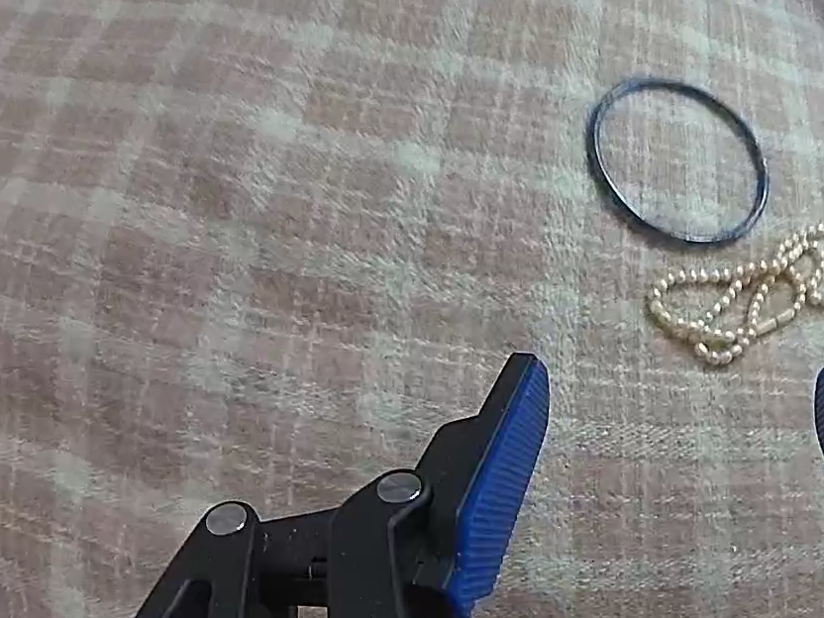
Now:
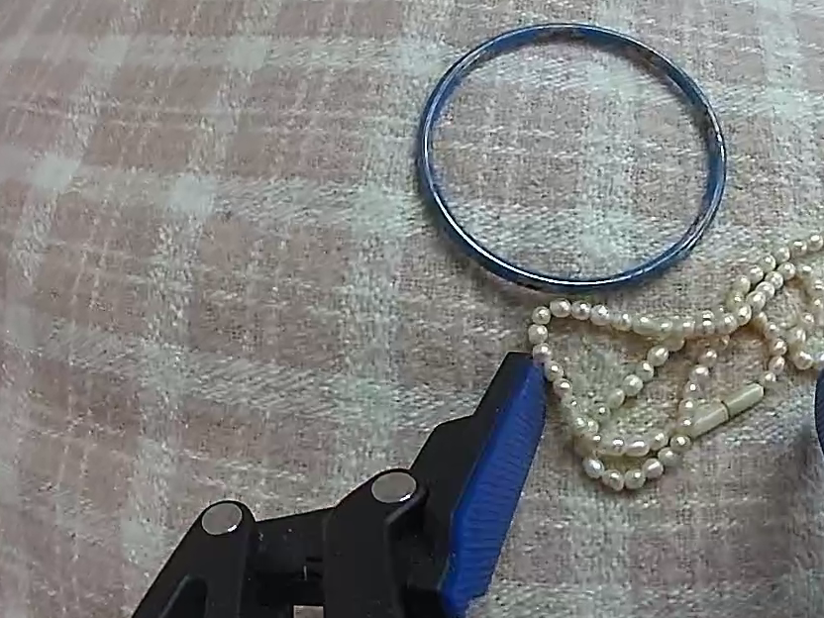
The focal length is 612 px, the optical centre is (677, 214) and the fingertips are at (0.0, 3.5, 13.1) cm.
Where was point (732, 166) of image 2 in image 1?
[771, 180]
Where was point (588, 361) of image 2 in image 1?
[696, 286]
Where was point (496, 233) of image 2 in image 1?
[640, 203]
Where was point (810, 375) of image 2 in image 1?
[819, 308]
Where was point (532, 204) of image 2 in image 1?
[660, 189]
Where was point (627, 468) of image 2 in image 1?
[721, 350]
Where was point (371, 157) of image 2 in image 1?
[558, 149]
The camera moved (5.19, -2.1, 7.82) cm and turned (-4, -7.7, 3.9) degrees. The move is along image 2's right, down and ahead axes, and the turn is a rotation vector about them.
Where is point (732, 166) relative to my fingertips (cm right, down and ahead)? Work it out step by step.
Match in image 1: (771, 180)
Lens distortion: small
Without the rotation = (771, 180) rotated by (4, 7.7, -3.9) degrees = (854, 126)
Parallax in x = 854 − 732 = 122 px
Pixels from centre = 854 − 677 = 177 px
Depth = (focal length × move right − pixels from centre × move ahead) / parallax = (612 × 5.19 − 177 × 7.82) / 122 = (3176.28 − 1384.14) / 122 = 1792.14 / 122 = 14.7 cm
Right of the camera = (x − centre x) × depth / focal length = (732 − 677) × 14.7 / 612 = 1.3 cm
Down from the camera = (y − centre y) × depth / focal length = (166 − 214) × 14.7 / 612 = -1.2 cm
From the fingertips = (right, down, depth) − fingertips = (1.3, -1.2, 14.7) − (0.0, 3.5, 13.1) = (1.3, -4.7, 1.6) cm
Is that point where the fingertips would close? no
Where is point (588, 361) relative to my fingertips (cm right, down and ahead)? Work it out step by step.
Match in image 1: (696, 286)
Lens distortion: small
Without the rotation = (696, 286) rotated by (4, 7.7, -3.9) degrees = (782, 239)
Parallax in x = 782 − 588 = 194 px
Pixels from centre = 782 − 677 = 105 px
Depth = (focal length × move right − pixels from centre × move ahead) / parallax = (612 × 5.19 − 105 × 7.82) / 194 = (3176.28 − 821.1) / 194 = 2355.18 / 194 = 12.1 cm
Right of the camera = (x − centre x) × depth / focal length = (588 − 677) × 12.1 / 612 = -1.8 cm
Down from the camera = (y − centre y) × depth / focal length = (361 − 214) × 12.1 / 612 = 2.9 cm
From the fingertips = (right, down, depth) − fingertips = (-1.8, 2.9, 12.1) − (0.0, 3.5, 13.1) = (-1.8, -0.6, -1.0) cm
Is that point where the fingertips would close? yes
